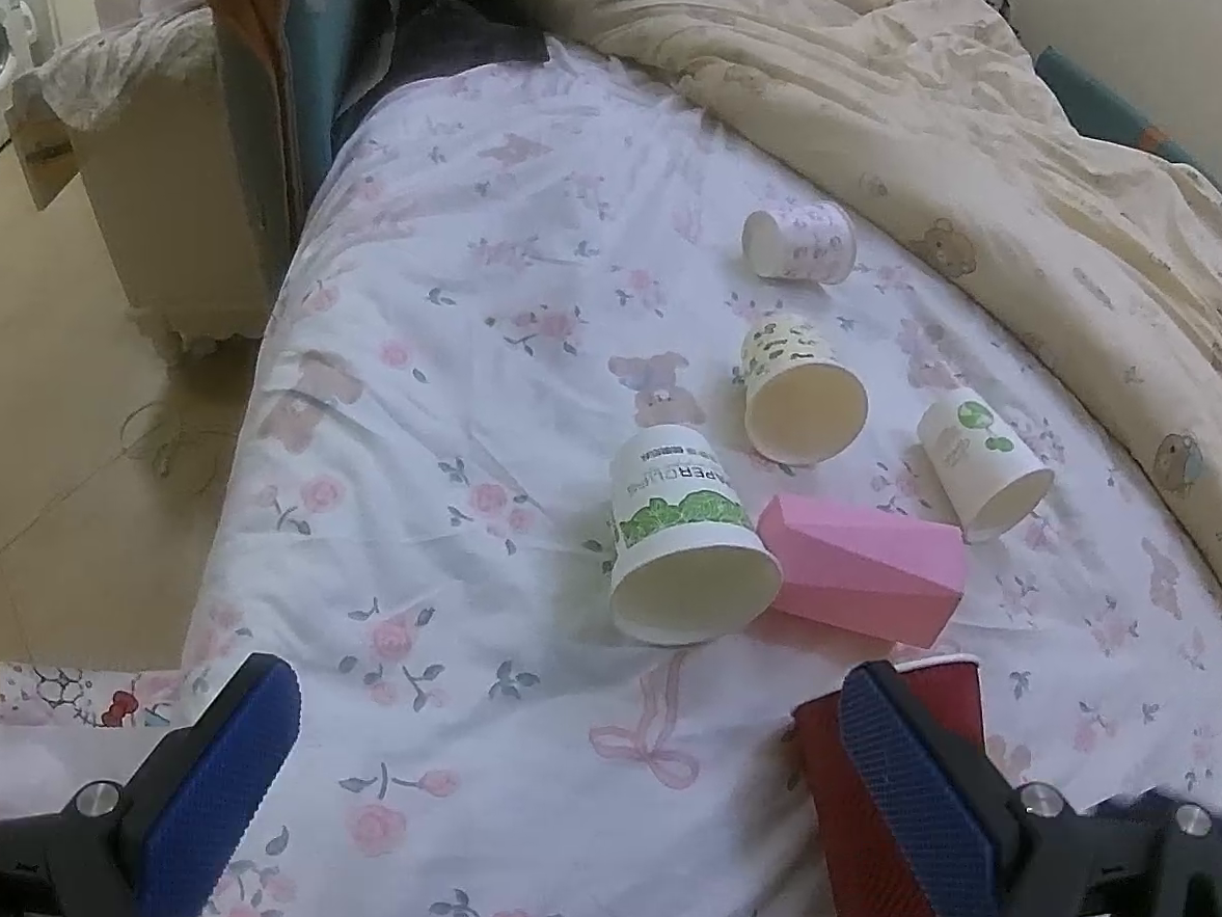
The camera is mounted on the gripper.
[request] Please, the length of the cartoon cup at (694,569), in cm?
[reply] Roughly 9.5 cm.
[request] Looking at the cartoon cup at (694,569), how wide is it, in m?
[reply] 0.056 m or so.
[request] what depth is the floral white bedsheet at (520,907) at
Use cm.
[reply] Close to 19.5 cm.
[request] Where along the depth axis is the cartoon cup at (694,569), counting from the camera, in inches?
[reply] Close to 9.5 in.
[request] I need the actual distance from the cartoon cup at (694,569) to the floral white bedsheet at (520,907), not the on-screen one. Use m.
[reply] Around 0.145 m, point to point.
